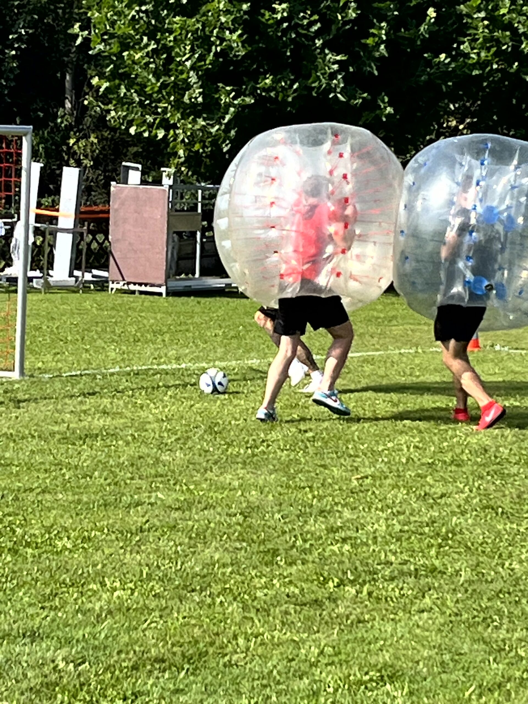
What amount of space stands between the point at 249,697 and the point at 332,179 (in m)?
5.93

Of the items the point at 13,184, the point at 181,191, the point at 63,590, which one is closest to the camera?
the point at 63,590

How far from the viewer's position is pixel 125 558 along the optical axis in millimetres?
6609

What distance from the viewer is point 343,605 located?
5934 mm

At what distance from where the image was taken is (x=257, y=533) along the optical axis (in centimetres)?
712

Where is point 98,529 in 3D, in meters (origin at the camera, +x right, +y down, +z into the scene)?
(-0.84, 0.90, 7.18)

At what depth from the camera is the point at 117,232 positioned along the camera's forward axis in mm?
24531

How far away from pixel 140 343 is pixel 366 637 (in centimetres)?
1077

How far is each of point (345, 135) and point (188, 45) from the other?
48.1 feet

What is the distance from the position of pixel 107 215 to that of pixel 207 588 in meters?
21.3

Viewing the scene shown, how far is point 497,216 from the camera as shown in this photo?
985 centimetres

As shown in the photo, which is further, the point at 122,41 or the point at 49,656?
the point at 122,41

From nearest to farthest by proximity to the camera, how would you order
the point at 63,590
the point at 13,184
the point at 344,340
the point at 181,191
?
the point at 63,590 < the point at 344,340 < the point at 13,184 < the point at 181,191

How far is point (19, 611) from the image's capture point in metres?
5.77

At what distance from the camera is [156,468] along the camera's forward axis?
8766 millimetres

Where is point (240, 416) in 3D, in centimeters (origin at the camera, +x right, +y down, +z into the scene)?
(-18, 49, 1079)

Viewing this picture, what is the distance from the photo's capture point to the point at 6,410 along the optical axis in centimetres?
1098

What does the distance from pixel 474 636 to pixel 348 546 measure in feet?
4.69

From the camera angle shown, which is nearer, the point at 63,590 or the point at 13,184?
the point at 63,590

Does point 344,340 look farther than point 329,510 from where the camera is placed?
Yes

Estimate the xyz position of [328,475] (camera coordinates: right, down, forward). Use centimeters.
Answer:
(39, 75, 863)

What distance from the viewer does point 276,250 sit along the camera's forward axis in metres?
10.2

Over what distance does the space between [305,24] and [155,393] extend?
44.8ft
